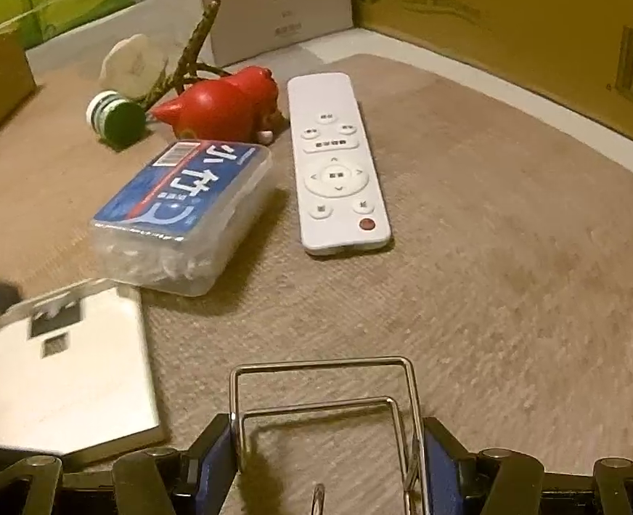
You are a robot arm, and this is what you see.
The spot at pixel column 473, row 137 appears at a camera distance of 296 mm.
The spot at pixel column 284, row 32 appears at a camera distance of 418 mm.
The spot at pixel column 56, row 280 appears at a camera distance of 245 mm.
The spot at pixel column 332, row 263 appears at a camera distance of 234 mm.
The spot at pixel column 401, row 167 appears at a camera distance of 281 mm.
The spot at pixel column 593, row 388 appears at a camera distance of 172 mm.
